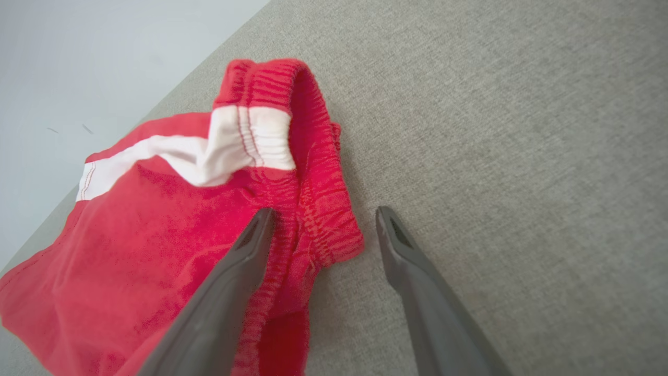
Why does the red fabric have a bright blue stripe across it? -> The stripe on the red fabric is white, not blue.
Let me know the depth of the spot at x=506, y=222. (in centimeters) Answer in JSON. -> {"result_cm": 8.8}
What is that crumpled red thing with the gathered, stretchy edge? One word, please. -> Garment
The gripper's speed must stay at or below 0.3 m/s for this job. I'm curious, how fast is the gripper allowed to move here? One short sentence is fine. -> The gripper may move at up to 0.3 m/s.
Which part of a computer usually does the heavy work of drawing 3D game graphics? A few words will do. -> The graphics card (GPU)
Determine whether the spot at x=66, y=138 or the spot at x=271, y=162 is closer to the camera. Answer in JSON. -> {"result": "spot at x=271, y=162"}
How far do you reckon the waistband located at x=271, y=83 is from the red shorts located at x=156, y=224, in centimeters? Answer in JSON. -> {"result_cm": 9.8}
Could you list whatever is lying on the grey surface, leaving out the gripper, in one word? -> Clothing
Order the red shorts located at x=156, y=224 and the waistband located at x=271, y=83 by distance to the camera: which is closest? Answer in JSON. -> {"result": "waistband"}
